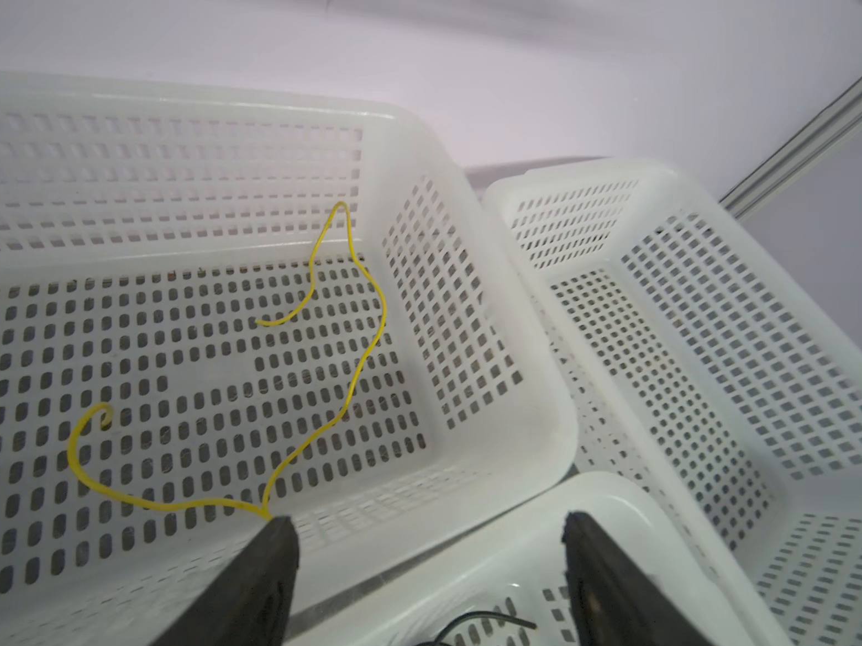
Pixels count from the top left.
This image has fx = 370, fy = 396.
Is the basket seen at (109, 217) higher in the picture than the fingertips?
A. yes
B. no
A. yes
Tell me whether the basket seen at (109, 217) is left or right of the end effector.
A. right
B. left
B. left
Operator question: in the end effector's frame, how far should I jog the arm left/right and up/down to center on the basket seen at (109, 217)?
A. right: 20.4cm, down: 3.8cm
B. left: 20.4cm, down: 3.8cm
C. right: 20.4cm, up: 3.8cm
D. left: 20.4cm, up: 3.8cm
D. left: 20.4cm, up: 3.8cm
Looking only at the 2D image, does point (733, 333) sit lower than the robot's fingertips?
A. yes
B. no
B. no
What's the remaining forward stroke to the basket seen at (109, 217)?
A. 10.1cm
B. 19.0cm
B. 19.0cm
